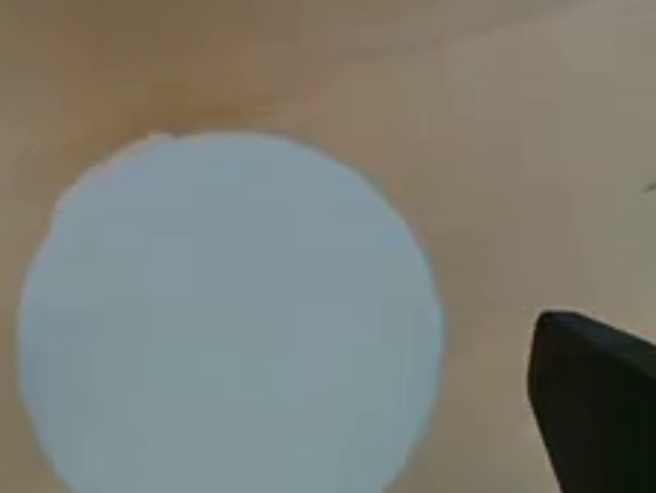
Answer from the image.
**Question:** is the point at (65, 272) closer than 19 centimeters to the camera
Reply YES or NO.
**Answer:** YES.

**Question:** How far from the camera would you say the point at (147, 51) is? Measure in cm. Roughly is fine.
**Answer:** 17 centimeters.

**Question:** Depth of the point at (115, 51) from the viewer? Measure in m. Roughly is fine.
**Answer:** 0.16 meters.

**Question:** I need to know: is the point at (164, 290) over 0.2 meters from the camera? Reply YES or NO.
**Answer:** NO.

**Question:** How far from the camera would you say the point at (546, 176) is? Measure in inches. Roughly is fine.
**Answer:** 7 inches.

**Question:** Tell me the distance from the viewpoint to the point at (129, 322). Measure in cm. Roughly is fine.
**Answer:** 11 centimeters.

